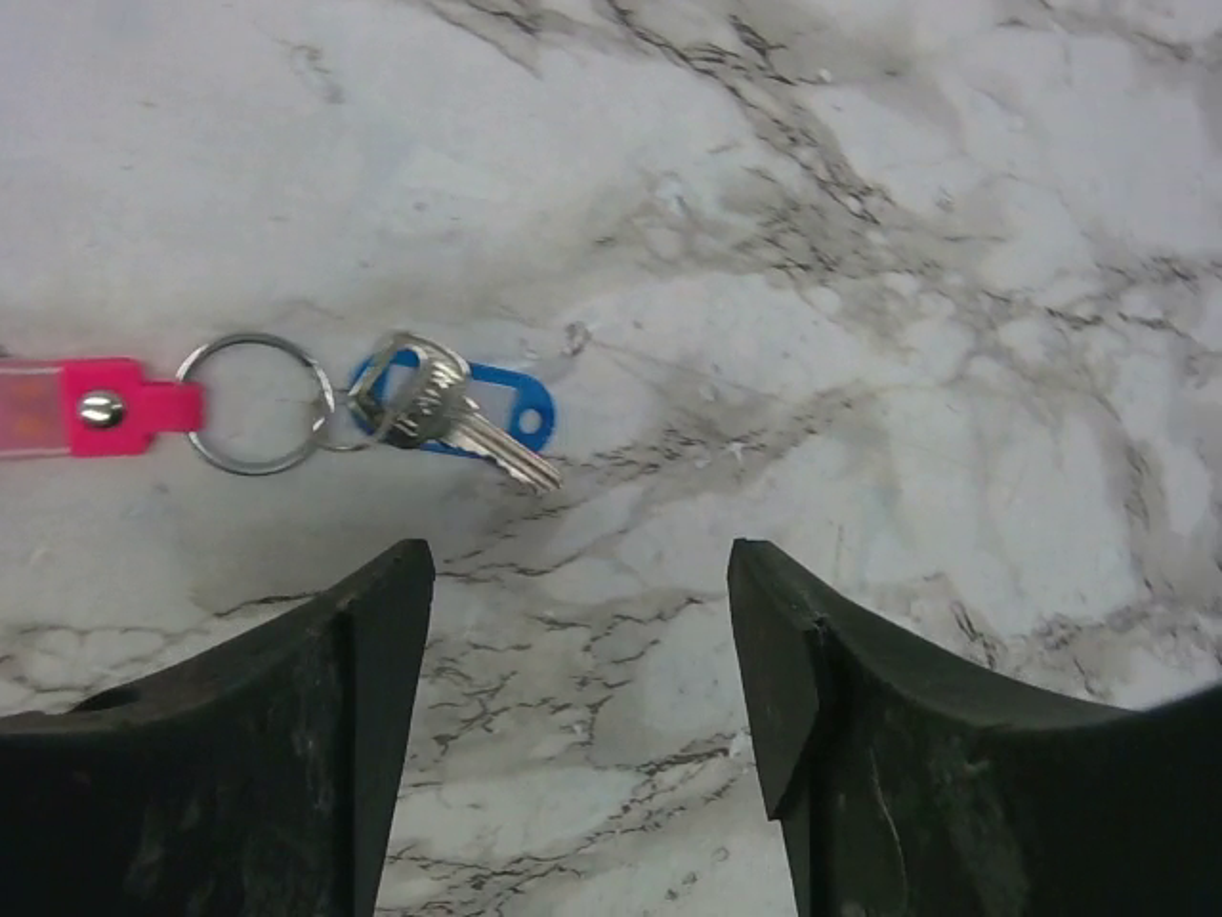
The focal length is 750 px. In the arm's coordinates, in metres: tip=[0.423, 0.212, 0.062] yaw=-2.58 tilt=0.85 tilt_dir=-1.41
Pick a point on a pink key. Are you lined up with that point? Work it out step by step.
Pink key: at (86, 409)
Where the gripper would land if it went straight down: (515, 517)
Offset right in the picture: about -0.087 m
Offset up in the picture: about 0.030 m
Picture right, in the arm's axes = (cos(yaw), sin(yaw)) = (cos(-2.58), sin(-2.58)) = (-0.846, -0.533)
Picture up, in the arm's axes = (-sin(yaw), cos(yaw)) = (0.533, -0.846)
Move = offset right * picture right + offset up * picture up = -0.087 * (-0.846, -0.533) + 0.030 * (0.533, -0.846) = (0.090, 0.021) m
New position = tip + move = (0.423, 0.212) + (0.090, 0.021) = (0.513, 0.233) m
Length of the move = sqrt(0.090^2 + 0.021^2) = 0.092 m
Lined up (within 0.02 m)? 0.092 >= 0.02, so no
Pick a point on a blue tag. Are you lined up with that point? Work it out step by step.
Blue tag: at (531, 400)
Where the gripper would land if it went straight down: (515, 517)
Offset right in the picture: about 0.004 m
Offset up in the picture: about 0.029 m
Picture right, in the arm's axes = (cos(yaw), sin(yaw)) = (cos(-2.58), sin(-2.58)) = (-0.846, -0.533)
Picture up, in the arm's axes = (-sin(yaw), cos(yaw)) = (0.533, -0.846)
Move = offset right * picture right + offset up * picture up = 0.004 * (-0.846, -0.533) + 0.029 * (0.533, -0.846) = (0.012, -0.027) m
New position = tip + move = (0.423, 0.212) + (0.012, -0.027) = (0.435, 0.185) m
Length of the move = sqrt(0.012^2 + (-0.027)^2) = 0.030 m
Lined up (within 0.02 m)? 0.030 >= 0.02, so no
